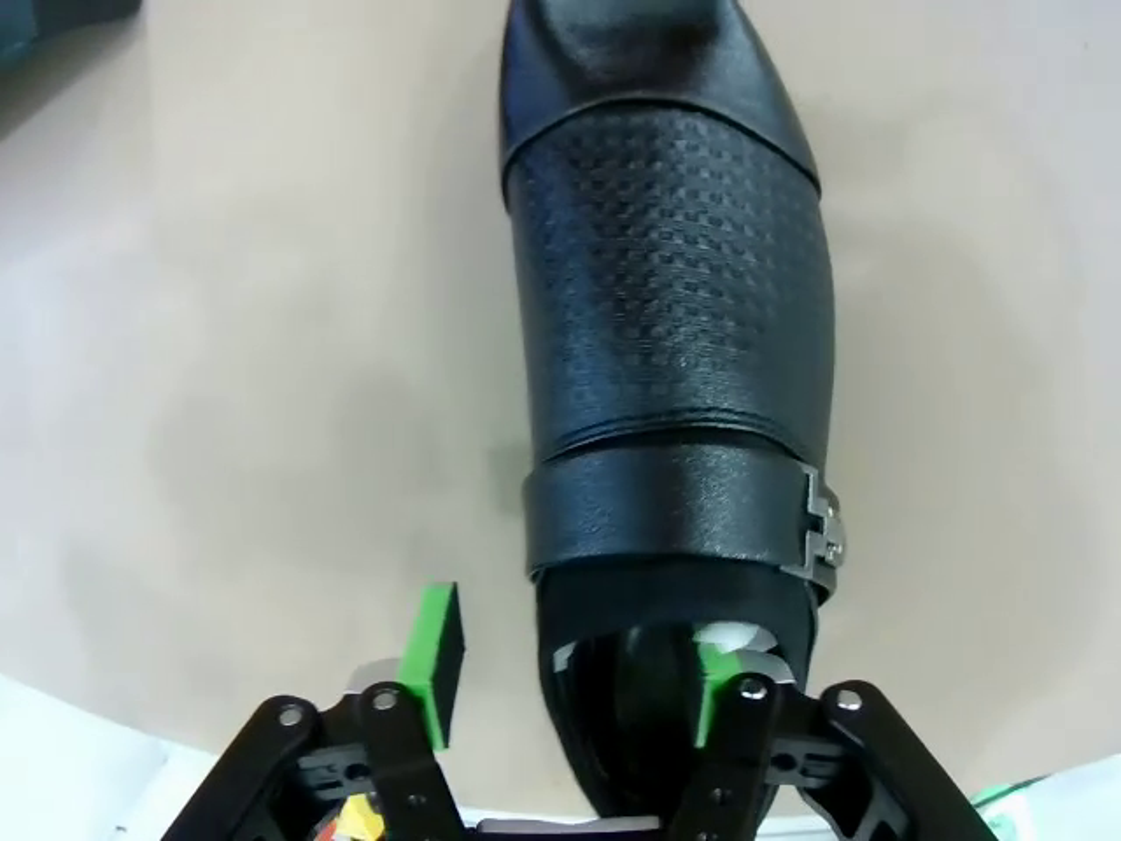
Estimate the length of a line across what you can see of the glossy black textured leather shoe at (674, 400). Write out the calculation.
Actual span ≈ 7.1 cm
Opposite edges: (530, 411), (831, 390)
Span in pixels = √((831 − 530)² + (411 − 390)²) = 302 px
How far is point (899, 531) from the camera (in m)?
0.204
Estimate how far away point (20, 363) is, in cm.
25.8
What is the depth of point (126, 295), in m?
0.229
